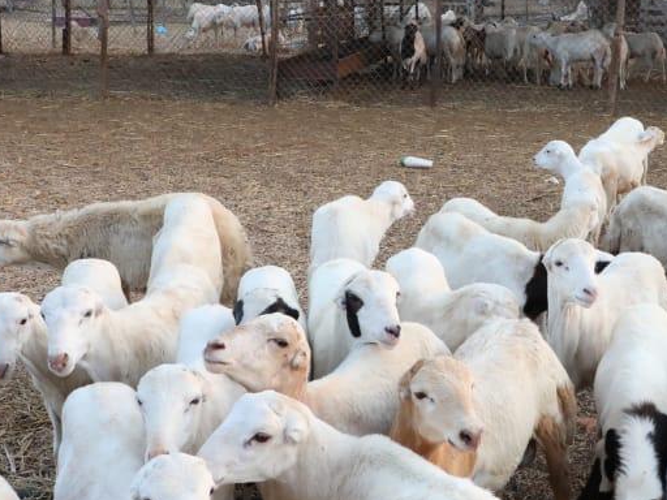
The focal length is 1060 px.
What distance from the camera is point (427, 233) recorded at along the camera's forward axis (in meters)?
6.91

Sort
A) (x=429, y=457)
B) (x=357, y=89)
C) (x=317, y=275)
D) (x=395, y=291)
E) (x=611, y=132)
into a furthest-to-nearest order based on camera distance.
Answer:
(x=357, y=89) > (x=611, y=132) > (x=317, y=275) > (x=395, y=291) > (x=429, y=457)

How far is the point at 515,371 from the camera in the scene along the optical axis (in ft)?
15.1

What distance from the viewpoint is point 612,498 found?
4309 millimetres

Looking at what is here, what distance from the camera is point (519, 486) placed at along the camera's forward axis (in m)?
5.38

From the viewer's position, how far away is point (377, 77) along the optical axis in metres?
19.5

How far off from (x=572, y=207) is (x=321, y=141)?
6.82m

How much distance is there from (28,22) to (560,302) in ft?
90.5

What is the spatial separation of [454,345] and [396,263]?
0.87 meters

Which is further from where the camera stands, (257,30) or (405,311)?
(257,30)

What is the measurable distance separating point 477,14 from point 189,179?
1343cm

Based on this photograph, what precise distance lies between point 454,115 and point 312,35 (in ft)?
11.0

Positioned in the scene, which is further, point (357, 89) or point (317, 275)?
point (357, 89)

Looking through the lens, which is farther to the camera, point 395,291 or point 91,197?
point 91,197

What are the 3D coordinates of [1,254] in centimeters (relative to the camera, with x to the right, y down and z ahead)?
(-203, 2, 710)

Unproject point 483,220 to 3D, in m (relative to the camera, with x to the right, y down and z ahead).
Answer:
(1.07, -0.21, 7.45)

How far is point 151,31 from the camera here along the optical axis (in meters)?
22.5

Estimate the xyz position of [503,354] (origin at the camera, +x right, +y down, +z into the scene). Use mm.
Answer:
(761, 473, 4704)

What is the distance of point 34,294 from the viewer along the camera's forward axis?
8.69 m

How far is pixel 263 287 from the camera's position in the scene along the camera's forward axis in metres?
5.32

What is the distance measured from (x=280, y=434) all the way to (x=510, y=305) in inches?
76.3

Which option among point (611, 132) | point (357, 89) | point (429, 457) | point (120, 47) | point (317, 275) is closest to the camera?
point (429, 457)

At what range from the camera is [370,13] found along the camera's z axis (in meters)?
19.6
